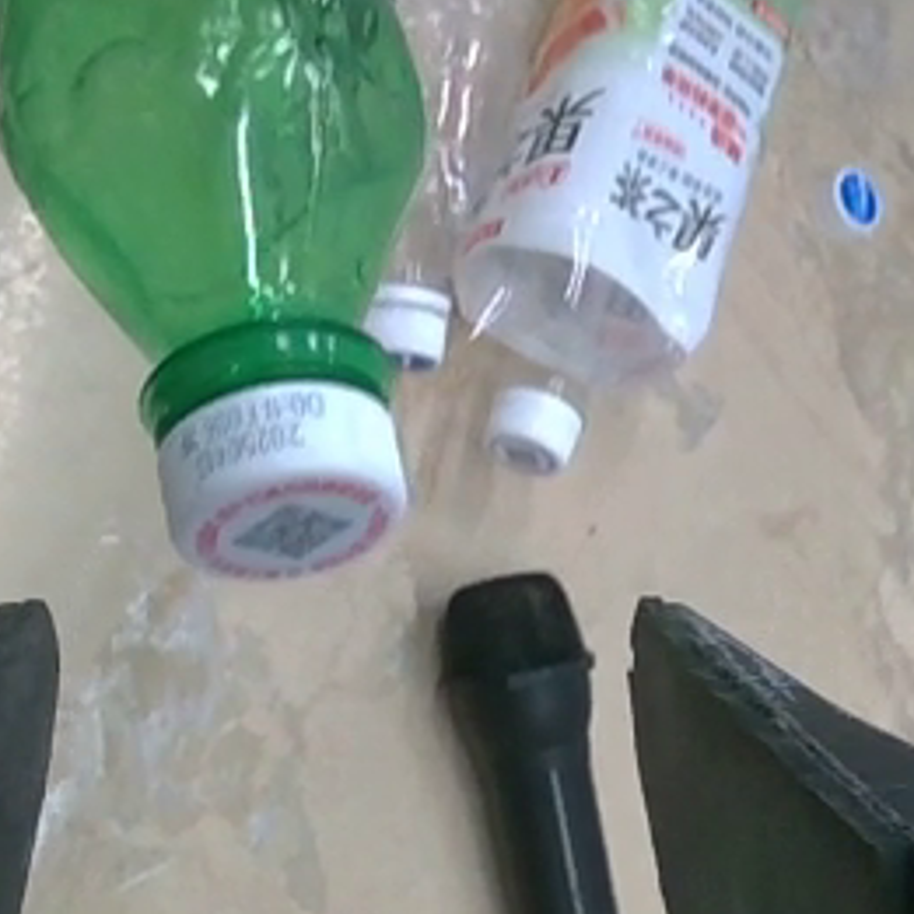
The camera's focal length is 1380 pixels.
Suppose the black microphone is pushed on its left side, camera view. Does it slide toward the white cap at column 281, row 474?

No

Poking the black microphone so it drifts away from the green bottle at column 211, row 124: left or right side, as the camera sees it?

Left

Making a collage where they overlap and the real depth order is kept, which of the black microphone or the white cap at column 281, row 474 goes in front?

The white cap

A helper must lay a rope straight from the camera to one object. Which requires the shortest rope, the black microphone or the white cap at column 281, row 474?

The white cap

